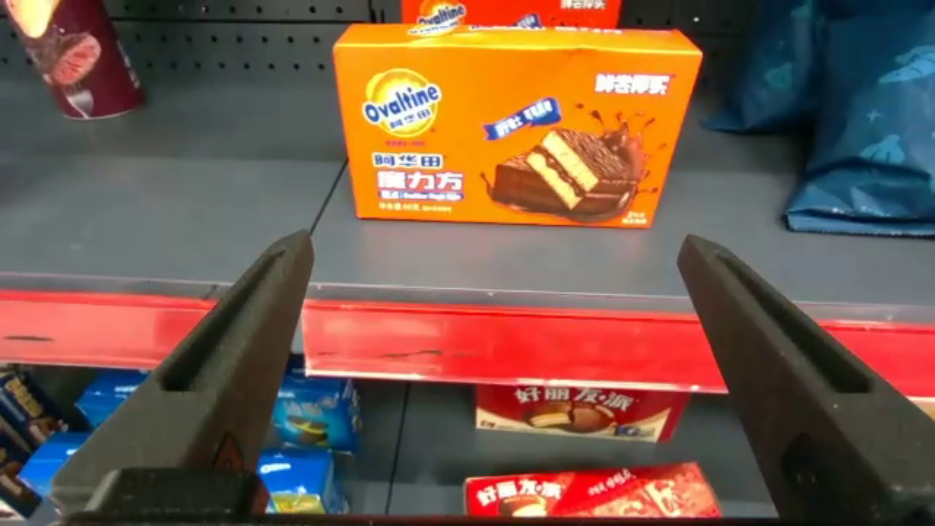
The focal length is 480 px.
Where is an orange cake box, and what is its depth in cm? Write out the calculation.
Pixel: (514, 122)
Edges: (344, 120), (679, 130)
Span in pixels = sqrt((679 - 344)^2 + (130 - 120)^2) = 335 px
True span: about 20.8 cm
Depth = focal length * true span / span in pixels = 480 * 20.8 / 335 = 29.8 cm
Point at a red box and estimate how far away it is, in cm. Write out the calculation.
Pixel: (586, 411)
Edges: (477, 406), (678, 417)
Span in pixels = sqrt((678 - 477)^2 + (417 - 406)^2) = 201 px
True span: about 27.9 cm
Depth = focal length * true span / span in pixels = 480 * 27.9 / 201 = 66.6 cm
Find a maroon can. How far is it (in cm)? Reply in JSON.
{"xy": [66, 29], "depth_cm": 40.3}
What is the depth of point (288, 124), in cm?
45.7
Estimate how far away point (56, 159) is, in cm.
39.7
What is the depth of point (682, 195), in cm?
36.0
